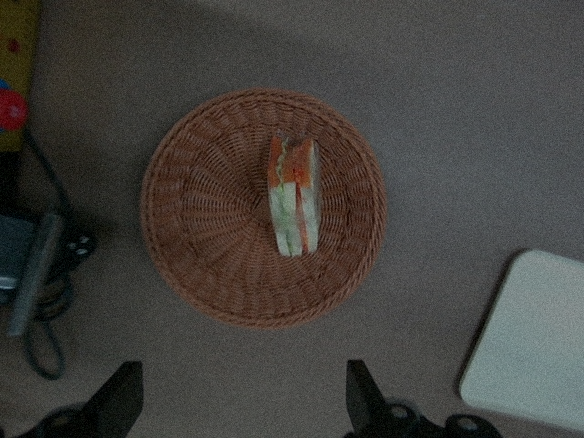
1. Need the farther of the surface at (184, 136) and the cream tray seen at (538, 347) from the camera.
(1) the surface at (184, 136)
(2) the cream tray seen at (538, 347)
(2)
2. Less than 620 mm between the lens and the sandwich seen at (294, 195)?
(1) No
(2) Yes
(2)
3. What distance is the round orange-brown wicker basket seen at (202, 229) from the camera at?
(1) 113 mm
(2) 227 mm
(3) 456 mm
(3)
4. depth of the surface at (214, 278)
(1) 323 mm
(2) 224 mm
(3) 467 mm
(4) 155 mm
(3)
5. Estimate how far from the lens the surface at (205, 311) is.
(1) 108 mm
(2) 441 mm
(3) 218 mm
(2)
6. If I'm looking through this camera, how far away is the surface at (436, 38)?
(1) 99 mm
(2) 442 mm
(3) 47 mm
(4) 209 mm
(2)
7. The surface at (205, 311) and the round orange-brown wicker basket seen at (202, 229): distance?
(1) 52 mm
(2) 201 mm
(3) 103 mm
(3)
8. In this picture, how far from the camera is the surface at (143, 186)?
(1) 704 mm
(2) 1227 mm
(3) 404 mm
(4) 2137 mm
(3)
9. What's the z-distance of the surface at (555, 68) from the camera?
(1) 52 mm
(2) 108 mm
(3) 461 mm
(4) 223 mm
(3)
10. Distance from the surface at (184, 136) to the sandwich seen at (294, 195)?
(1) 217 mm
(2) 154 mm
(2)
